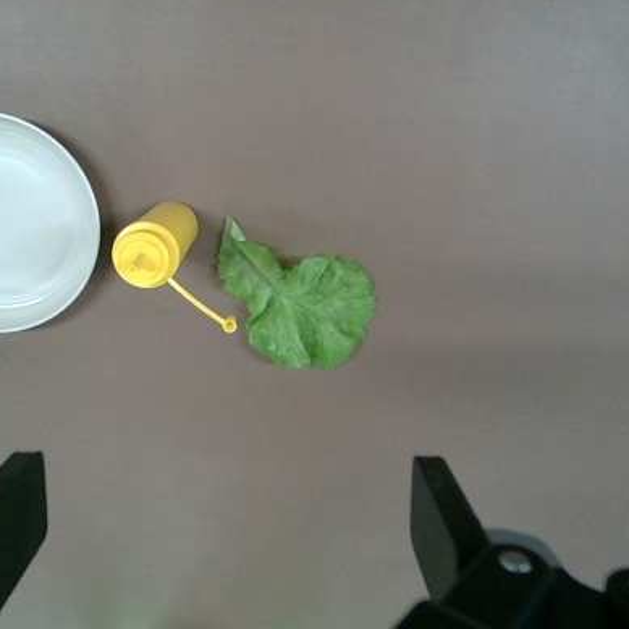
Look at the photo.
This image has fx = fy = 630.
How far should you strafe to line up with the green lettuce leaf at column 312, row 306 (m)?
For the green lettuce leaf at column 312, row 306: 0.049 metres to the right.
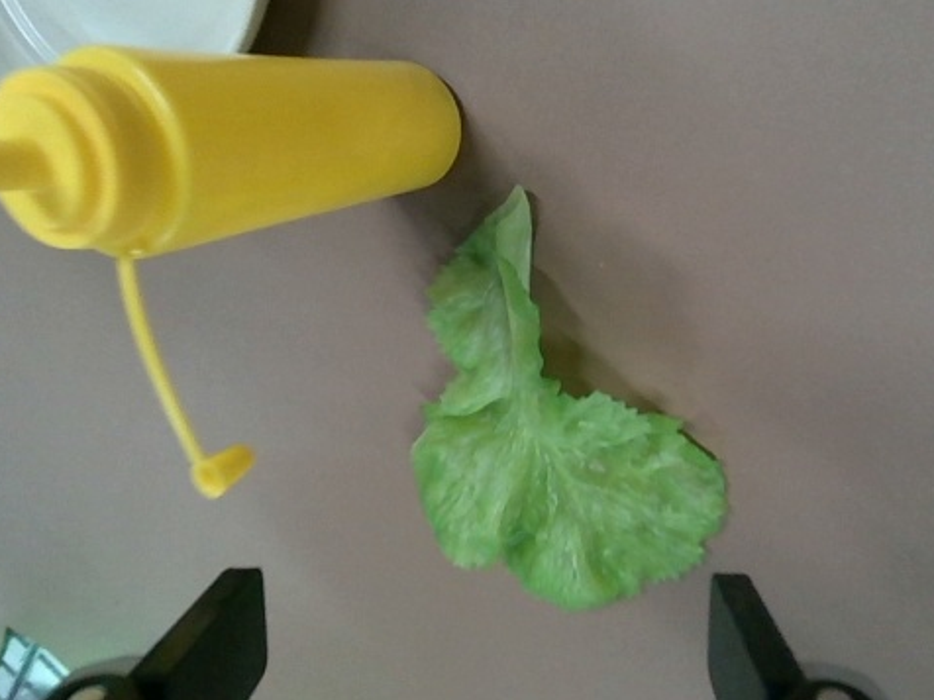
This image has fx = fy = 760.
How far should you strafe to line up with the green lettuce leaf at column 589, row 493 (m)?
For the green lettuce leaf at column 589, row 493: 0.029 metres to the right.
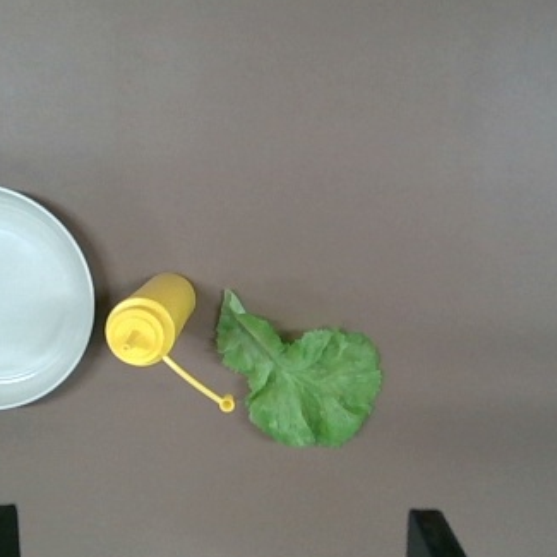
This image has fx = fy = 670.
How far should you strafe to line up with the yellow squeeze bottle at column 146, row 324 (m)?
For the yellow squeeze bottle at column 146, row 324: 0.063 metres to the left.
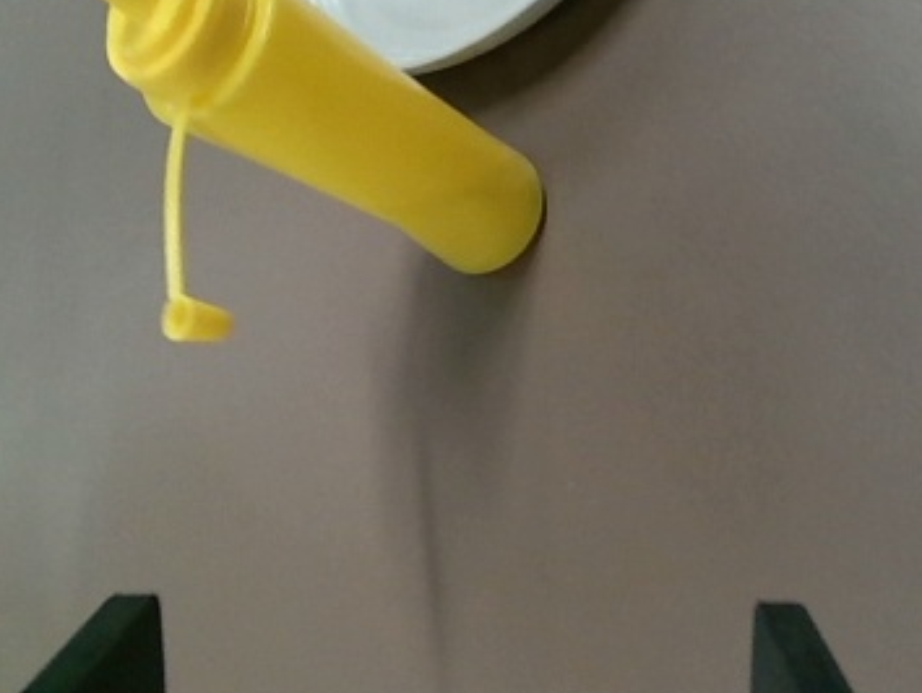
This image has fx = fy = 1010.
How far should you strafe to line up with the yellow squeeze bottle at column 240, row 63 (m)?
For the yellow squeeze bottle at column 240, row 63: 0.054 metres to the left.
